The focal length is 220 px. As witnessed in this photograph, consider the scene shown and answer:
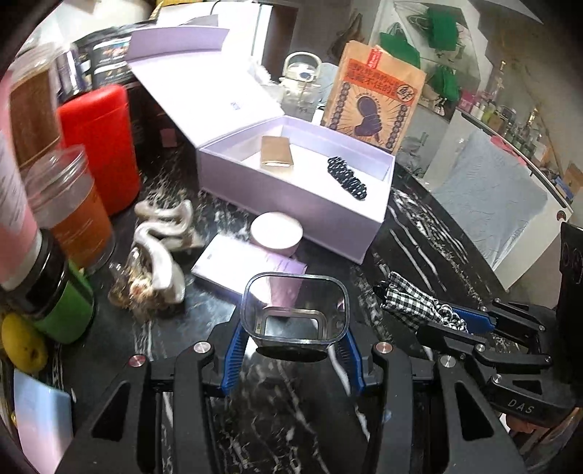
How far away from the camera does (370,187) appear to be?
0.348m

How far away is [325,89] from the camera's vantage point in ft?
2.462

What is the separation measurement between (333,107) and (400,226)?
0.237 metres

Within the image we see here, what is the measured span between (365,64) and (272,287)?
0.392 m

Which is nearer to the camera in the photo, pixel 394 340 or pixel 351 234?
pixel 394 340

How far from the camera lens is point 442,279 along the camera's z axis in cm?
24.3

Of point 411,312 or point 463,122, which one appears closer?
point 411,312

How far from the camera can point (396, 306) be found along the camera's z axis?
13.1 centimetres

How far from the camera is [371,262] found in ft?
0.787

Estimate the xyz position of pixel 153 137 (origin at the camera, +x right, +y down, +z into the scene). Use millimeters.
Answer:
(-240, -192, 305)

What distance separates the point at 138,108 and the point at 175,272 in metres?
0.293

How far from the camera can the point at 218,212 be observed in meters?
0.251

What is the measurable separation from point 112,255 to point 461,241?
1.678ft

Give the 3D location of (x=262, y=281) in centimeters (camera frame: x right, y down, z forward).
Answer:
(-1.3, 1.6, 9.9)

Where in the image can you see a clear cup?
[295, 310]

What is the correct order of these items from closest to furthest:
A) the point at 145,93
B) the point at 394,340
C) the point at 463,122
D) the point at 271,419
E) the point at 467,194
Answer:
the point at 271,419
the point at 394,340
the point at 145,93
the point at 467,194
the point at 463,122

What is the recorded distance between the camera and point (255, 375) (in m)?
0.144

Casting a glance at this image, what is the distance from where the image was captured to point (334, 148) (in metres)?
0.377
